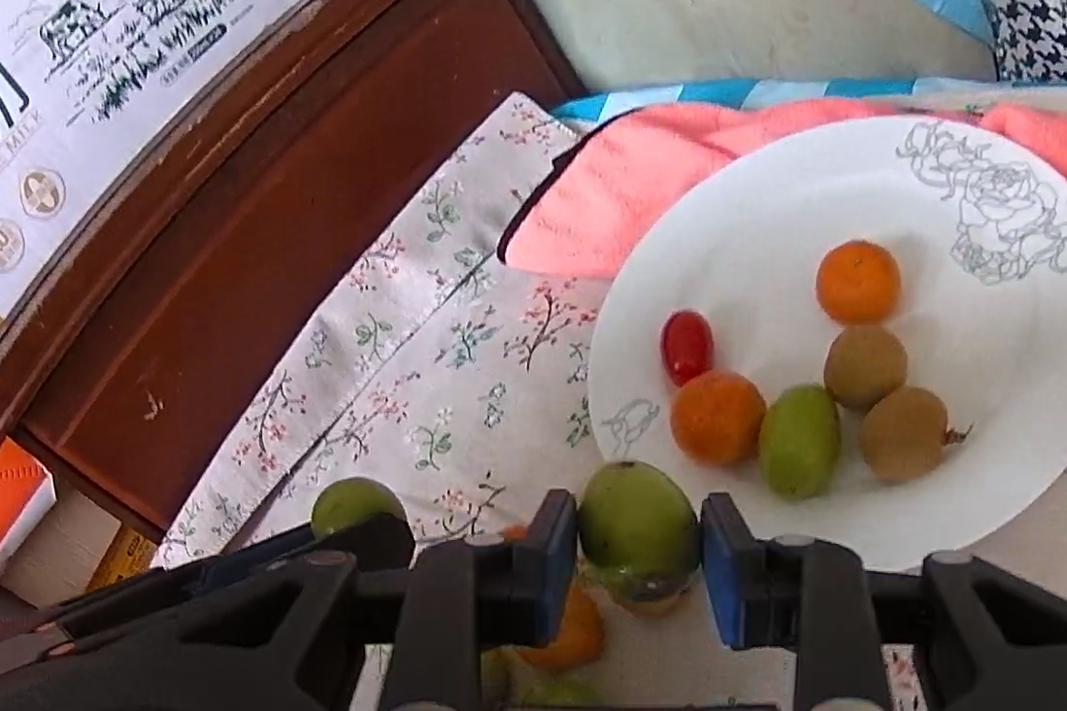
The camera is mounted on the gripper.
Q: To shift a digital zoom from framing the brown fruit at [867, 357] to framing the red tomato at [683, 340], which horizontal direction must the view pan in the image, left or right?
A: left
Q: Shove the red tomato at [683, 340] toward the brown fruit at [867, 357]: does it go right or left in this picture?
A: right
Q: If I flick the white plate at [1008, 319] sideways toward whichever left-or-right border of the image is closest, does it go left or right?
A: right
